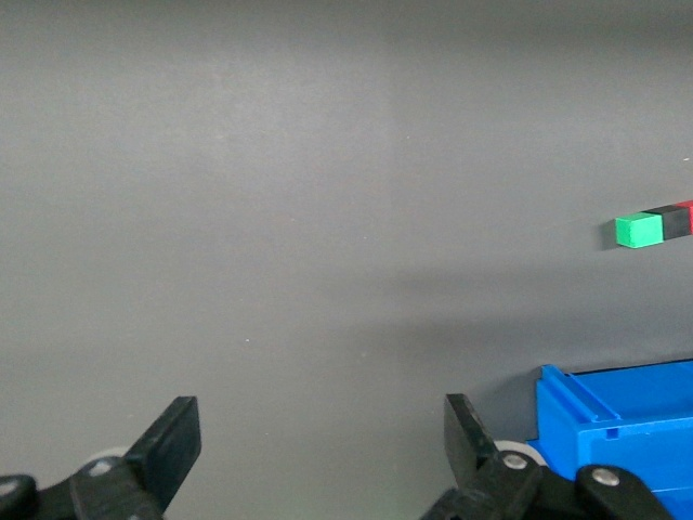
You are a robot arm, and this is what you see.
Given 40 in, is point column 352, row 491 nearer the camera than that? Answer: Yep.
If you stretched a string from point column 339, row 473 straight to the empty blue bin near column 606, row 412, how long would it be? Reply in plain English. Answer: The direct distance between point column 339, row 473 and the empty blue bin near column 606, row 412 works out to 14.2 in.
what is distance of point column 143, row 363 to the camera
Reply in plain English. Answer: The z-distance from the camera to point column 143, row 363 is 22.6 in.
Compute the depth of point column 498, row 321 in camera coordinates. Reply in plain English. Answer: By my estimate, point column 498, row 321 is 22.2 in from the camera.
the depth at point column 500, row 113? Reply in plain English. Answer: Measured from the camera, point column 500, row 113 is 20.3 in away.
Point column 107, row 217 — depth? Reply in plain English. Answer: Point column 107, row 217 appears at a camera distance of 21.2 in.
Next, the distance between point column 500, row 113 and point column 107, row 217. Reply in plain English. Answer: The distance of point column 500, row 113 from point column 107, row 217 is about 20.2 in.
Let me know whether the empty blue bin near column 606, row 412 is farther from the camera than 27 in. Answer: Nope.
